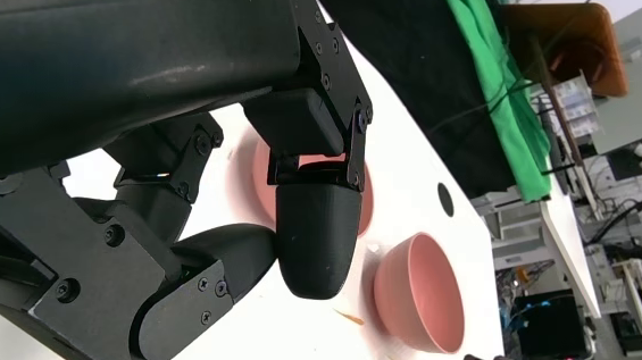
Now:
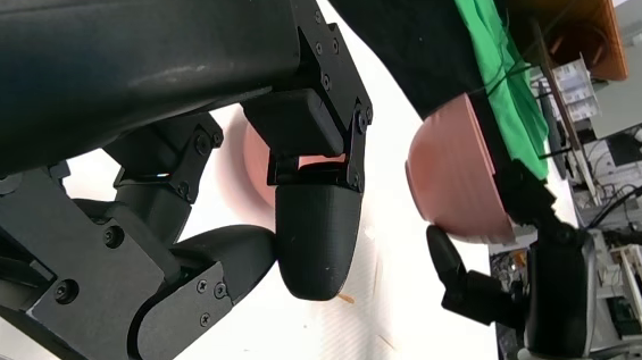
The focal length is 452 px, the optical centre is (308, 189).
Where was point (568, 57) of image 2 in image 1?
[569, 74]
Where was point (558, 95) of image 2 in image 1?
[560, 112]
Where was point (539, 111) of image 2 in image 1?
[540, 127]
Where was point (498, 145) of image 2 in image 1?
[500, 161]
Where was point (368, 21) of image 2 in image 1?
[371, 39]
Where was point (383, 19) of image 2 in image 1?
[385, 38]
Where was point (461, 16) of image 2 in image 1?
[463, 34]
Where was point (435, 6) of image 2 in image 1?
[437, 24]
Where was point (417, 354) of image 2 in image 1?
out of view
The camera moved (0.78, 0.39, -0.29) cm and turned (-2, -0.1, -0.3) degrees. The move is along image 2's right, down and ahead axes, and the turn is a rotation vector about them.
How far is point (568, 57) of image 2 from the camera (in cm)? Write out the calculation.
Same point in image 1: (569, 74)
Lens distortion: small
With the camera's turn undone = (569, 74) rotated by (2, 0.1, 0.3) degrees = (573, 58)
Disparity in x = 573 - 568 = 5 px, too small to triangulate
Estimated depth ≈ 103.3 cm
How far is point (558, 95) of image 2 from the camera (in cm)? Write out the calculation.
Same point in image 1: (560, 112)
Lens distortion: small
With the camera's turn undone = (560, 112) rotated by (2, 0.1, 0.3) degrees = (563, 97)
Disparity in x = 563 - 558 = 5 px, too small to triangulate
Estimated depth ≈ 94.8 cm
